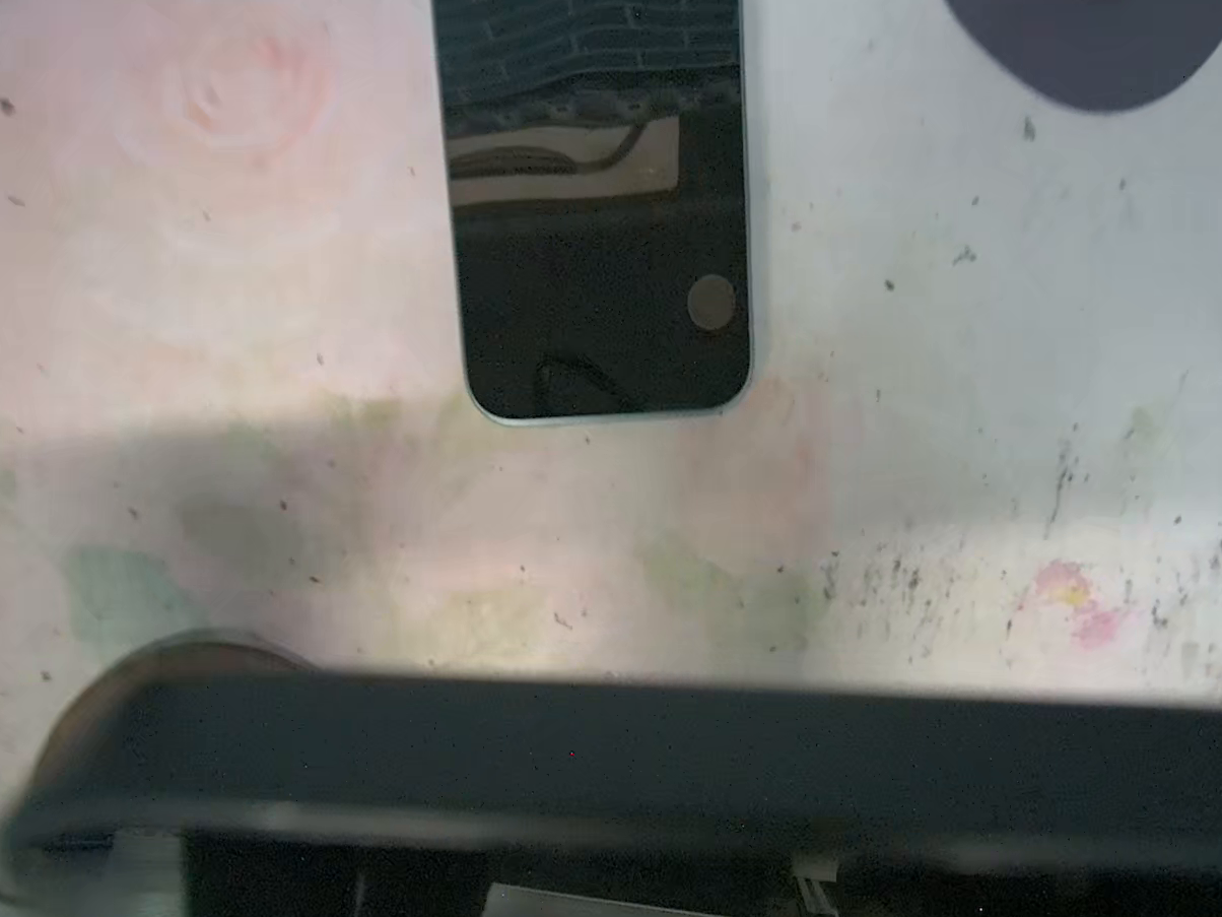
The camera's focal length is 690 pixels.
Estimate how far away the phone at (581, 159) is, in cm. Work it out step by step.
Physical size ≈ 7.0 cm
Endpoints: (447, 164), (744, 155)
Apparent size = sqrt((744 - 447)^2 + (164 - 155)^2) = 297 px
Distance from the camera = focal length * physical size / apparent size = 690 * 7.0 / 297 = 16.3 cm
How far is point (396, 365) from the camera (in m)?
0.173
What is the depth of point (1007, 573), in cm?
18.4
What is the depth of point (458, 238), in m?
0.164
